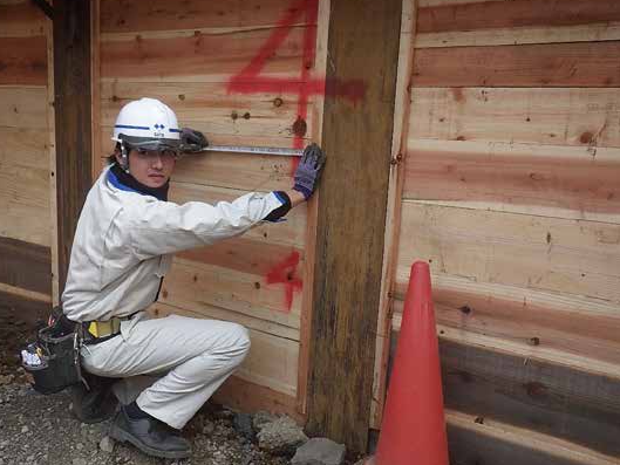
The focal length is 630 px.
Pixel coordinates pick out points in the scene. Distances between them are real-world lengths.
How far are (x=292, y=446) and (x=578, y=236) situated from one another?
1.99 meters

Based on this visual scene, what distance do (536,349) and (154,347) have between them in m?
2.04

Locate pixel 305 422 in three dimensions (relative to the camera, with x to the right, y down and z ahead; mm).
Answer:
(-29, 1161, 3889)

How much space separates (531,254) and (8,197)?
4.36m

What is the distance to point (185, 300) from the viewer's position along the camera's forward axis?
437 centimetres

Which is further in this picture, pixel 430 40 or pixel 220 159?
pixel 220 159

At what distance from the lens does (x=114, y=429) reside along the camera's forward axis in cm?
375

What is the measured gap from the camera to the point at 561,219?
2948 mm

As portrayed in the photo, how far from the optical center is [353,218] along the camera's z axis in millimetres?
3506

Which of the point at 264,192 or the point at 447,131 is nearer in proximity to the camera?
the point at 447,131

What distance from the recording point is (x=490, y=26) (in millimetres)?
3001

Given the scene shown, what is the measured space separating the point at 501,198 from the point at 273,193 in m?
1.16

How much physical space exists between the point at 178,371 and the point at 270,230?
99 cm

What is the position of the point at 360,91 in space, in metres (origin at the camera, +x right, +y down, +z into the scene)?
(0.27, -0.75, 3.40)

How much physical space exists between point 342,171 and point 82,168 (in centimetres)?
230

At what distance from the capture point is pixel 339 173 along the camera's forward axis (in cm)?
352

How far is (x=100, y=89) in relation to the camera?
4550mm

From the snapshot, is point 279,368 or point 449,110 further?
point 279,368

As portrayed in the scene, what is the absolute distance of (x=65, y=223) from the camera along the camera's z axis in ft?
16.6

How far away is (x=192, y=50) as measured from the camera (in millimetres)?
4038

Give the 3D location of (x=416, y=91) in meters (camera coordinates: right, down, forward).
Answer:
(0.55, -0.72, 3.25)
